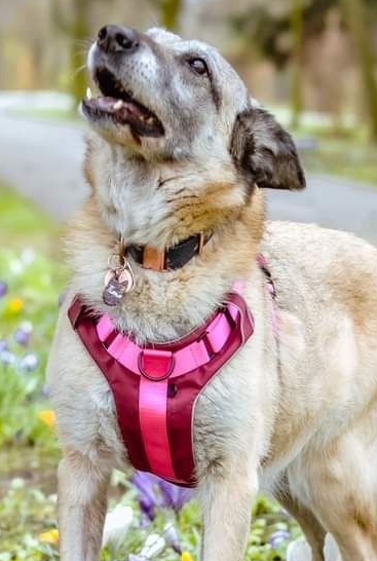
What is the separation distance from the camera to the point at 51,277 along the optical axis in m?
8.42

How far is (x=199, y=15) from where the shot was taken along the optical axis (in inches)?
1498

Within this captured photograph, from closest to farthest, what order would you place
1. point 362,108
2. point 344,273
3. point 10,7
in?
point 344,273
point 362,108
point 10,7

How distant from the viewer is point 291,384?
3608 mm

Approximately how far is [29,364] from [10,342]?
3.23 ft

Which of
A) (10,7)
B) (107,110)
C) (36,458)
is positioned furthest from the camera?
(10,7)

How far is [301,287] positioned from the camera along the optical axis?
12.5ft

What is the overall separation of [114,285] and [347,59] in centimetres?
3868

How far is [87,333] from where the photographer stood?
3.33m

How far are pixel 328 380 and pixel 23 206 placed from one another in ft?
31.7

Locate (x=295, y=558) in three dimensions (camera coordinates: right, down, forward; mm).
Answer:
(378, 980, 3953)

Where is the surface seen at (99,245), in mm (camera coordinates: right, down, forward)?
(-273, -107, 3479)

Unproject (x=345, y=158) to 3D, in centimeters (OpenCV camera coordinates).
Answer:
(280, -216, 2054)

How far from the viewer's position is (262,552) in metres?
4.38

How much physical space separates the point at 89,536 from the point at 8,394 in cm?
244

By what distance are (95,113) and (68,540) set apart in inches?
49.0

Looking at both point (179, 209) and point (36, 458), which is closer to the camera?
point (179, 209)

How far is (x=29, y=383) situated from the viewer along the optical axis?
5715 mm

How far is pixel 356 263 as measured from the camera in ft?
13.1

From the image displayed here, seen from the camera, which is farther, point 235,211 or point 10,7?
point 10,7

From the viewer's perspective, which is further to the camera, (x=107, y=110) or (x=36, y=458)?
(x=36, y=458)

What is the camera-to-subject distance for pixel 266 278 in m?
3.65

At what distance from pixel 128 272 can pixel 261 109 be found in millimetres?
681
